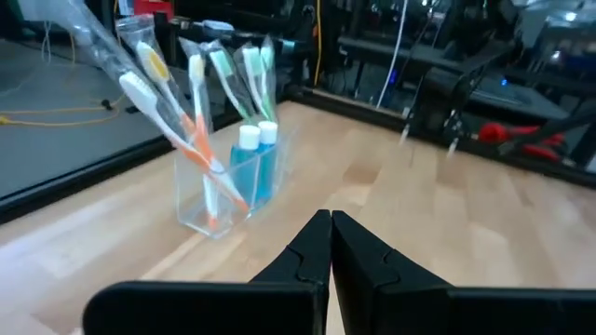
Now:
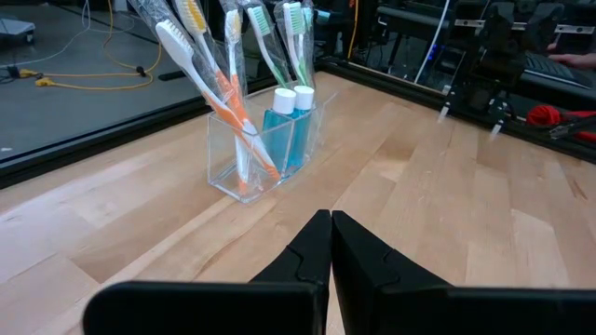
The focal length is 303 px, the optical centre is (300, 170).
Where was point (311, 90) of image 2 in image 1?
[275, 125]
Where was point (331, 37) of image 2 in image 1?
[297, 65]
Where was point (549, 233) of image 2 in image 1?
[503, 243]
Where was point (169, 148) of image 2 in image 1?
[137, 188]
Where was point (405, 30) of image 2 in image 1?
[365, 58]
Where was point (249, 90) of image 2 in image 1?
[215, 128]
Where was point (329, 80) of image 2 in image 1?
[295, 109]
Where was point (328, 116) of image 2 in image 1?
[295, 145]
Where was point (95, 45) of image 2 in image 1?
[56, 79]
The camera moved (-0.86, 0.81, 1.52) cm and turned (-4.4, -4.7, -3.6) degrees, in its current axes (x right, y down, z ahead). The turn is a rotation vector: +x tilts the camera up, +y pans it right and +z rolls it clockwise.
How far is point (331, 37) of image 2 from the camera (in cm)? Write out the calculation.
Same point in image 1: (297, 65)
Lens distortion: small
With the camera's turn undone = (297, 65) rotated by (4.4, 4.7, 3.6) degrees = (330, 39)
Parallax in y = 39 - 37 = 2 px, too small to triangulate
Estimated depth ≈ 222.0 cm
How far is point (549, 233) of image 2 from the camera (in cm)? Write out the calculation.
Same point in image 1: (503, 243)
Lens distortion: small
With the camera's turn undone = (503, 243) rotated by (4.4, 4.7, 3.6) degrees = (532, 236)
Parallax in x = 532 - 549 = -17 px
Pixels from centre = 532 - 300 = 232 px
Depth = (focal length * move right - pixels from centre * move ahead) / parallax = (303 * (-0.86) - 232 * 1.52) / (-17) = (-260.58 - 352.64) / (-17) = -613.22 / (-17) = 36.1 cm
